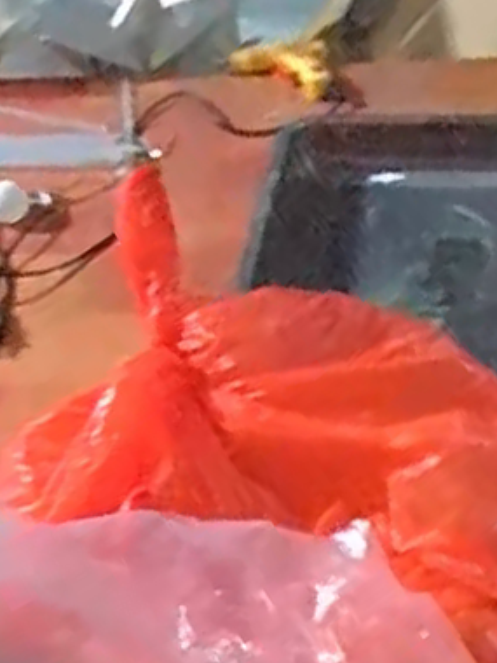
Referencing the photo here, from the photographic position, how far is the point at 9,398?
927 millimetres

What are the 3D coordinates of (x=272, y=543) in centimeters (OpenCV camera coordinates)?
(1.3, 11.2, 62.0)

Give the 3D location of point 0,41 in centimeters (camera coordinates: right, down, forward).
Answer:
(-27.9, -32.8, 133.5)

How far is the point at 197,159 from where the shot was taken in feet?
3.882

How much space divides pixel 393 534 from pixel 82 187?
654mm

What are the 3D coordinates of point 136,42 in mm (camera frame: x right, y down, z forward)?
(-129, -334, 1365)

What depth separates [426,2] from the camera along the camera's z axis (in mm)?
1498

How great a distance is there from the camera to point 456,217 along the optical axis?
1.007 metres

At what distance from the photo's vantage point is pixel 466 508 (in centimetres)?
67.0

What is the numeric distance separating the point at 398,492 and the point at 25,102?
31.01 inches

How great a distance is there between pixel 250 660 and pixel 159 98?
0.728m

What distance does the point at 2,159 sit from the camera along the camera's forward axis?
121.7 cm

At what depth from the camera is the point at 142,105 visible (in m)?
1.231

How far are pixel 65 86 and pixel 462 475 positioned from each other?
78.3cm

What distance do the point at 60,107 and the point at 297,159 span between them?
0.346 meters

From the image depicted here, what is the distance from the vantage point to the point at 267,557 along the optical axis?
0.624 metres

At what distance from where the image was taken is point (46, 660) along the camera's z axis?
623mm
